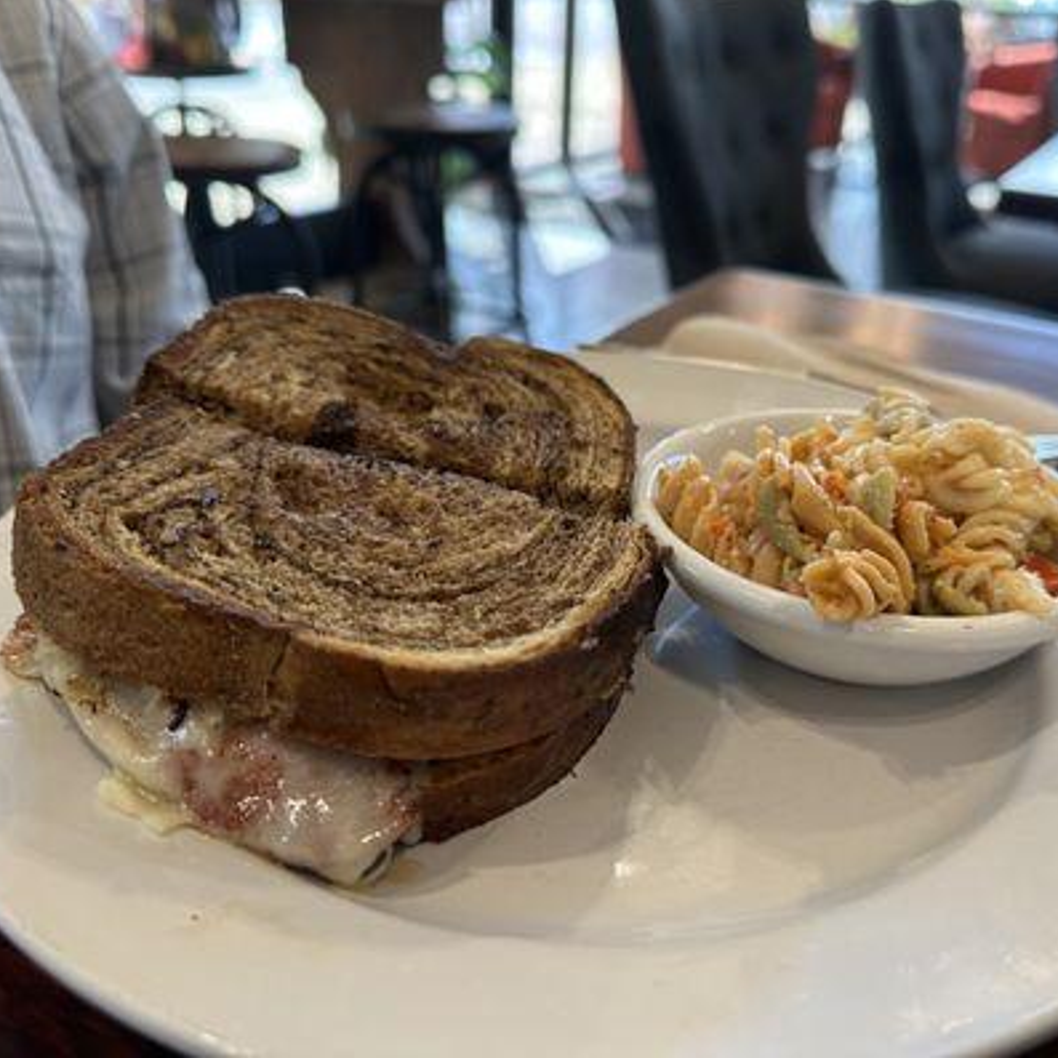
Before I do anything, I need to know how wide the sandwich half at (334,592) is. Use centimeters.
I'd put it at 12.7 centimeters.
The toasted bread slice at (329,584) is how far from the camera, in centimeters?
Looks like 33.1 centimeters.
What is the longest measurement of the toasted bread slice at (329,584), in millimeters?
It's about 129 millimeters long.
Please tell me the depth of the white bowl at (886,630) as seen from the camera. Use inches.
Roughly 13.2 inches from the viewpoint.
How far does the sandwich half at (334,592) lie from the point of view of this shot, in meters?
0.329 meters.
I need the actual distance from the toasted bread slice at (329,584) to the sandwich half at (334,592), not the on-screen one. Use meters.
Around 0.003 meters, point to point.
